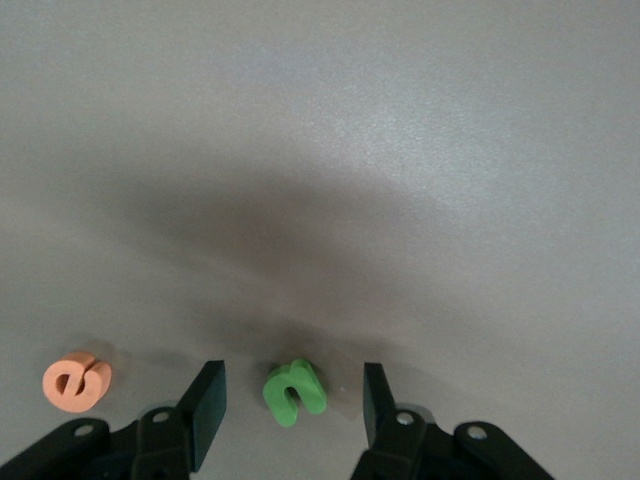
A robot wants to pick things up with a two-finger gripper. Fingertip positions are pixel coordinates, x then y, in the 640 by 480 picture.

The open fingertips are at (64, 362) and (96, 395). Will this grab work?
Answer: No

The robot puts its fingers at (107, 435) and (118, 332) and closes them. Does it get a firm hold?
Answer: No

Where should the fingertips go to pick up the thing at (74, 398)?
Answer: [[42, 340], [117, 416]]

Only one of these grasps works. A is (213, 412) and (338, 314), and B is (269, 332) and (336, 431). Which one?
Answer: B

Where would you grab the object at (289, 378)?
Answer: [[249, 410], [340, 367]]

